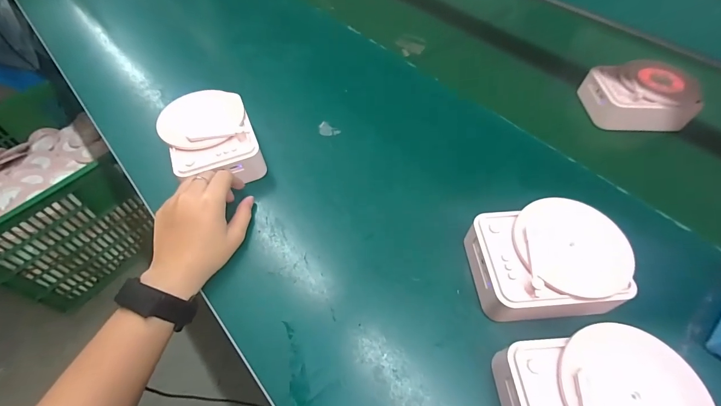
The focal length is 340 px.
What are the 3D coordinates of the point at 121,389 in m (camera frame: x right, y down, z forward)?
(-0.197, 0.154, 0.278)

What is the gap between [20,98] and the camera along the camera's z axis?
1.081 m

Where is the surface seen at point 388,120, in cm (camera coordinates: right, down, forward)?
(4.1, -12.0, 49.4)

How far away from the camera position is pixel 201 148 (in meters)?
0.392

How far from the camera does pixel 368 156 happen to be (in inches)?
17.86

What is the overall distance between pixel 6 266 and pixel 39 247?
2.90 inches

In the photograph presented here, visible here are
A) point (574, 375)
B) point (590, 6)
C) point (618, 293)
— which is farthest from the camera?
point (590, 6)

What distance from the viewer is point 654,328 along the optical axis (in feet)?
1.067

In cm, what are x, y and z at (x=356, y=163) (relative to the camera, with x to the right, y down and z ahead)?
(-0.5, -5.3, 44.8)

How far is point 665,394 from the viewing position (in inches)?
9.65

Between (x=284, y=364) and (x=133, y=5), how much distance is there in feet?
3.170

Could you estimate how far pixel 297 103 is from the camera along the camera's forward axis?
0.498 m

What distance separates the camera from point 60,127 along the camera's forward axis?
1.167 metres

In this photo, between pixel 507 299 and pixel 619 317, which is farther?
pixel 619 317

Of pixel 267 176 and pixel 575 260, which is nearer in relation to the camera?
pixel 575 260

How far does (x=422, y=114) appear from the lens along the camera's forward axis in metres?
0.500

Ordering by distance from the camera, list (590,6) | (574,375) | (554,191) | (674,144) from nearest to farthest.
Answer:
(574,375), (554,191), (674,144), (590,6)

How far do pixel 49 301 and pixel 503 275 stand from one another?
126.8 centimetres

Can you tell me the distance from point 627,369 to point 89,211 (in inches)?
46.91

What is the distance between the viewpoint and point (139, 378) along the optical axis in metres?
0.291

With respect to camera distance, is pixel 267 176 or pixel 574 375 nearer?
pixel 574 375

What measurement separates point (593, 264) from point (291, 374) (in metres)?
0.287

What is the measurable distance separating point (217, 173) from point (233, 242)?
0.246ft
